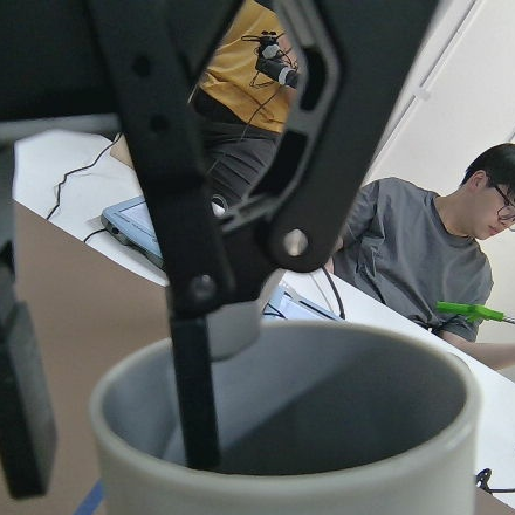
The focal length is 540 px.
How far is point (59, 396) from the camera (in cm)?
41.3
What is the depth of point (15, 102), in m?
0.092
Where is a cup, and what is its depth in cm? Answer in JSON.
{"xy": [349, 420], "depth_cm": 15.5}
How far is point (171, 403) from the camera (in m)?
0.145
